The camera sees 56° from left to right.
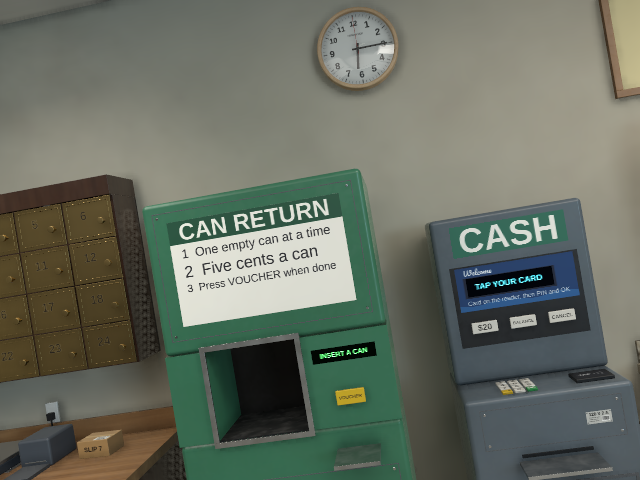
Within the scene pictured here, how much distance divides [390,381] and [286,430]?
329mm

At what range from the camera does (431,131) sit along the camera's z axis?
7.256 feet

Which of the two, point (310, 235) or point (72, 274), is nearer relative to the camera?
point (310, 235)

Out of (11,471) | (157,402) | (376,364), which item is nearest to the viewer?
(376,364)

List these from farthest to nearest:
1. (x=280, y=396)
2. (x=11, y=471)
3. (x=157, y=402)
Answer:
(x=157, y=402), (x=11, y=471), (x=280, y=396)

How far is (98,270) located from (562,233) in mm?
1588

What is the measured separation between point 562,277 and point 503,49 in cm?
87.3

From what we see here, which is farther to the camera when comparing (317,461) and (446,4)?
(446,4)

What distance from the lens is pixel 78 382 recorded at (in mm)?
2376

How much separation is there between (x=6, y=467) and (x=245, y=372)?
95.6 cm

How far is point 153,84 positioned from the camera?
91.64 inches

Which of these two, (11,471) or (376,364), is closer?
(376,364)

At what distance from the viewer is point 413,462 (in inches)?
84.88

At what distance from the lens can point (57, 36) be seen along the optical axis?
236.9 centimetres

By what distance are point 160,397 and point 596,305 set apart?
162.0 cm

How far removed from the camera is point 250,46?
2.283 meters

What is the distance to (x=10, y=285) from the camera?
7.152ft

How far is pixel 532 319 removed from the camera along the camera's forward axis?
6.179 feet

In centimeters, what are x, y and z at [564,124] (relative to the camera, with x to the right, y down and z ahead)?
(88.6, -41.8, 215.9)

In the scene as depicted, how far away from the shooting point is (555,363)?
1.888m

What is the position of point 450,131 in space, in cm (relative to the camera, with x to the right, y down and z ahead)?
(48.3, -40.1, 220.4)

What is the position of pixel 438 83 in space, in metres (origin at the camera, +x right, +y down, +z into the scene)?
(0.439, -0.579, 2.207)

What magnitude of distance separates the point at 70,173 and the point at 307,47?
3.474 ft
